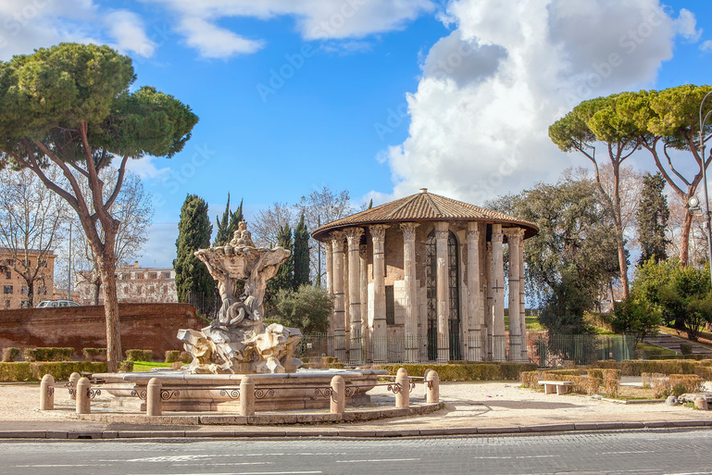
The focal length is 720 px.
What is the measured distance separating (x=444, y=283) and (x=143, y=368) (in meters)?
14.1

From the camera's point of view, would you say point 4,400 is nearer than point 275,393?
No

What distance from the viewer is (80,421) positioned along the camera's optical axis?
14.9 m

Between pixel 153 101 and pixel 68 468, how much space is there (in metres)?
27.6

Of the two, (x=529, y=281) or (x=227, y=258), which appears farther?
(x=529, y=281)

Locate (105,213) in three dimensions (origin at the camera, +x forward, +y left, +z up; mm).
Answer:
(30613, 10570, 1013)

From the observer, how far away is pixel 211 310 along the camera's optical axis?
46.6 meters

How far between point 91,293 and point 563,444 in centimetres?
5896

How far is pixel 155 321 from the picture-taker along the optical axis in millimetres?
38737

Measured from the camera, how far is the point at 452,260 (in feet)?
122

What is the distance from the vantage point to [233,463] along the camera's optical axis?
9.82 m

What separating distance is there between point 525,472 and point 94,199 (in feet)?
85.3

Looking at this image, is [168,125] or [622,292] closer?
[168,125]

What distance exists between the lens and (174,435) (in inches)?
517

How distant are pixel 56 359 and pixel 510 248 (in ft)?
73.6

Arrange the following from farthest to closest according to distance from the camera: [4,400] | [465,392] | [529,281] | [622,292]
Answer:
[622,292], [529,281], [465,392], [4,400]

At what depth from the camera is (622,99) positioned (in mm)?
46146

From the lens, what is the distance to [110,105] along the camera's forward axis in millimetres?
30760

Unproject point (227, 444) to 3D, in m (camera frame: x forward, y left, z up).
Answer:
(12.25, 2.17, -3.50)

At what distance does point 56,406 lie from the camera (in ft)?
59.3

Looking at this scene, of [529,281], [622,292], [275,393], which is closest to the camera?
[275,393]

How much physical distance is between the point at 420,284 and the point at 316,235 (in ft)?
23.5

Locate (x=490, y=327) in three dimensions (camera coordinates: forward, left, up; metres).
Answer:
(37.45, -6.96, -4.66)
